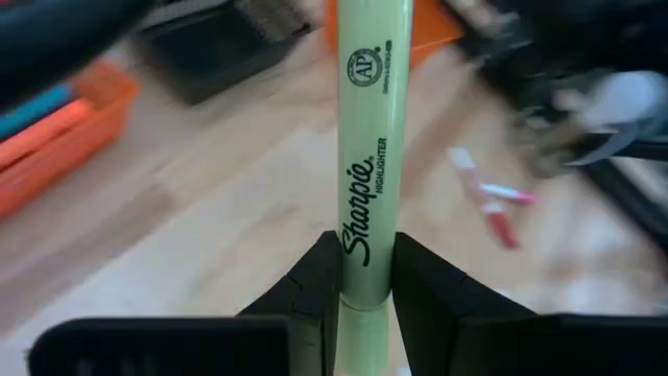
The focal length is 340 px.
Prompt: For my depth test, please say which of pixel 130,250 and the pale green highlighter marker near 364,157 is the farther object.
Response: Ranking pixel 130,250 and the pale green highlighter marker near 364,157 by depth, the farther comes out as pixel 130,250.

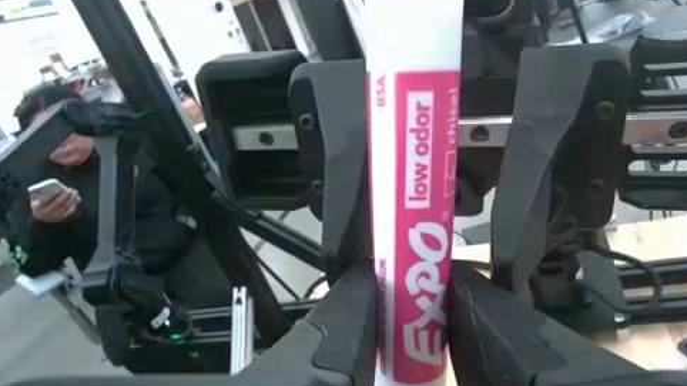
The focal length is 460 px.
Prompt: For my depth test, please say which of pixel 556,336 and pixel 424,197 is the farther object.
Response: Ranking pixel 556,336 and pixel 424,197 by depth, the farther comes out as pixel 424,197.

